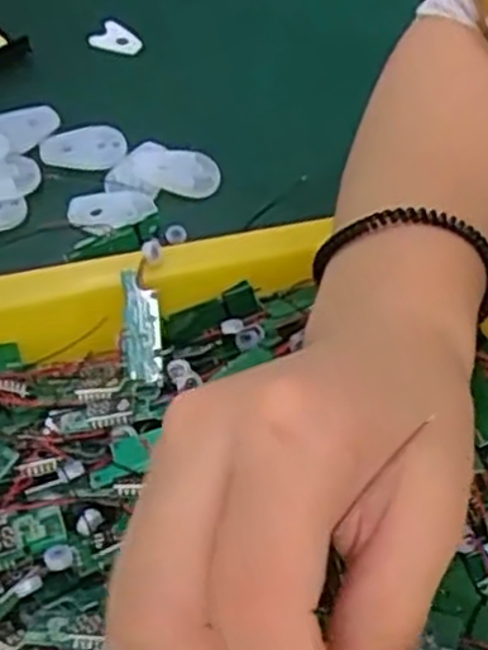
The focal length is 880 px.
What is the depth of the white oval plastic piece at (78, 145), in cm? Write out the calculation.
Endpoints: (38, 148), (128, 148)
True span ≈ 3.8 cm
Span in pixels = 128 − 38 = 90 px
Depth = focal length × true span / span in pixels = 880 × 3.8 / 90 = 37.2 cm
